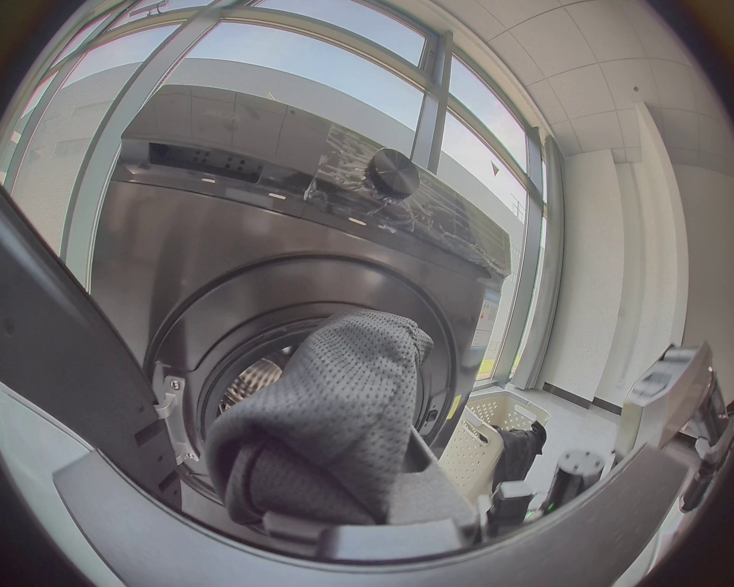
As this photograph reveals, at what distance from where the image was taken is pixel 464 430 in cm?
54.6

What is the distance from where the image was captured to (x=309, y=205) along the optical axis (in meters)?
0.177

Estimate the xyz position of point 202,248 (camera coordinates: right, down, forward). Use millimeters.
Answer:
(-148, -41, 143)

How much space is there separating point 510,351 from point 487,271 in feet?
6.115

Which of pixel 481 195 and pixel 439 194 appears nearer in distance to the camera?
pixel 439 194

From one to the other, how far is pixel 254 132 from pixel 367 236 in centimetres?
15.7

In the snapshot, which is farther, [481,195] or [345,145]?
[481,195]

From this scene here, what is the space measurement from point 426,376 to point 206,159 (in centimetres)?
39.6

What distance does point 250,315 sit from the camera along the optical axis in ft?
0.585

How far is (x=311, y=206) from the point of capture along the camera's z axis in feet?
0.584

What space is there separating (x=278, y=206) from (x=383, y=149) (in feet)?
0.441

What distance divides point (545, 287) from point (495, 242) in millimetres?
1942

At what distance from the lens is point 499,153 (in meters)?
1.273

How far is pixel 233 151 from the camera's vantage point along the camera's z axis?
132 mm

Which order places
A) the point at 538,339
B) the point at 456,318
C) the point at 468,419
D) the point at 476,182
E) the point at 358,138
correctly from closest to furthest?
the point at 358,138 → the point at 456,318 → the point at 468,419 → the point at 476,182 → the point at 538,339

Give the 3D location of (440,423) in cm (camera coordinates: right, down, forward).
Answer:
(14.8, 26.1, 34.1)

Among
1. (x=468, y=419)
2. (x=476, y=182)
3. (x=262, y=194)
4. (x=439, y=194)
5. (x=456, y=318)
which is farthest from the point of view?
(x=476, y=182)

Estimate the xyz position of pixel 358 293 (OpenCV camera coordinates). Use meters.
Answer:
(-0.011, -0.001, 0.225)

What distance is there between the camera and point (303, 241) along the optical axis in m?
0.183

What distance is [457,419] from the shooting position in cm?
36.9

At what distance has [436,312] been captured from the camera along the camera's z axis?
0.914 ft

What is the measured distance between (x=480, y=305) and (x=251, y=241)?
0.355m

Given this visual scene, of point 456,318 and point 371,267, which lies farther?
point 456,318
